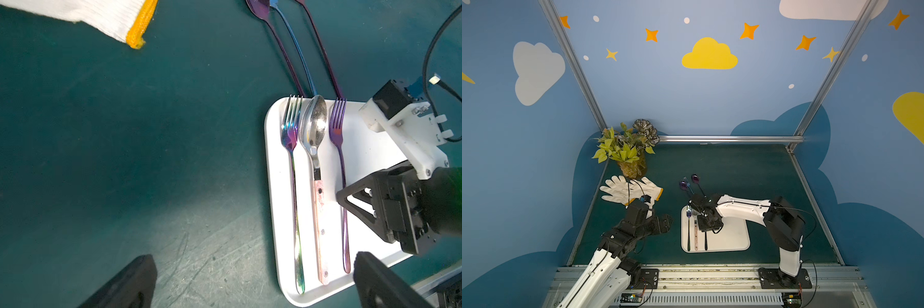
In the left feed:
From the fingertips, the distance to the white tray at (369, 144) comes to 0.280 meters.
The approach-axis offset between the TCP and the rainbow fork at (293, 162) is 0.142 meters.
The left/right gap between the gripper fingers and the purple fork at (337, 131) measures 0.110 meters to the right.
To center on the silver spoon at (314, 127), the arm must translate right.
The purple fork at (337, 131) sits 0.281 meters from the camera.
